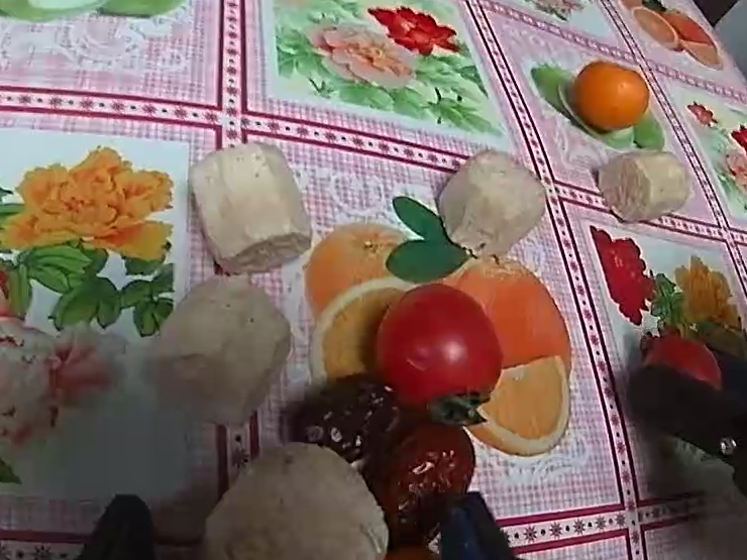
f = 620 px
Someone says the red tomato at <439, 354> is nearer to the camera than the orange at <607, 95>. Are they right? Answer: yes
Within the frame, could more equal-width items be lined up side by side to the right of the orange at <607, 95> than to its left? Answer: no
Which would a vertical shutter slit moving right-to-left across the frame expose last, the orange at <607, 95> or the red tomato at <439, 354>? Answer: the red tomato
